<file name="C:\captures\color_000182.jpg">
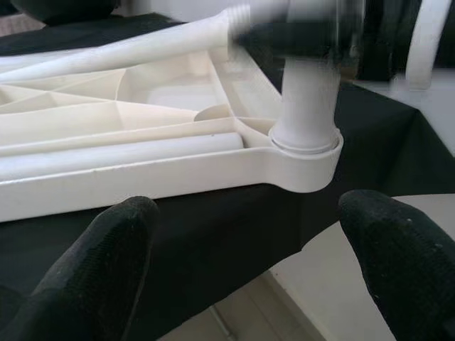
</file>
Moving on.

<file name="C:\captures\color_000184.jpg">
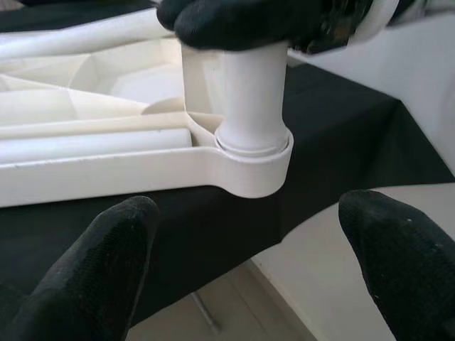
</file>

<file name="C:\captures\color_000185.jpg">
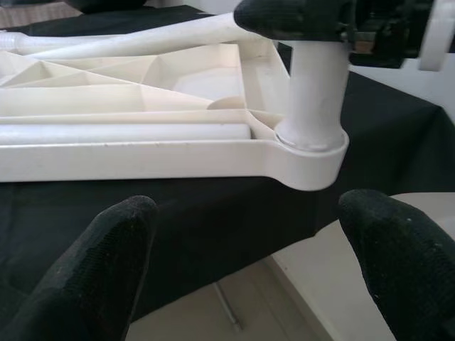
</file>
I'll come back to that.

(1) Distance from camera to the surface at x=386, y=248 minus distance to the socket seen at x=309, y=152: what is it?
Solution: -6.1 inches
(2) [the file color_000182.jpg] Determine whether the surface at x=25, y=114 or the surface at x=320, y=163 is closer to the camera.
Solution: The surface at x=320, y=163
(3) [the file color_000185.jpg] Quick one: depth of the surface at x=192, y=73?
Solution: 16.7 inches
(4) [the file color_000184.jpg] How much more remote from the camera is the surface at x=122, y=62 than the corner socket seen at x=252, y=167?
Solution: 6.6 inches
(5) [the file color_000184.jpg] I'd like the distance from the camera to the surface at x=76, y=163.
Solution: 8.6 inches
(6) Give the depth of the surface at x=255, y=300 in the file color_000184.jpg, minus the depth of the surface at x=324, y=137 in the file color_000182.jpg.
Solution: 26.0 inches
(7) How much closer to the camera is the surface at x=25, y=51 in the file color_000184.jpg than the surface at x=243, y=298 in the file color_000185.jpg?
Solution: 19.8 inches
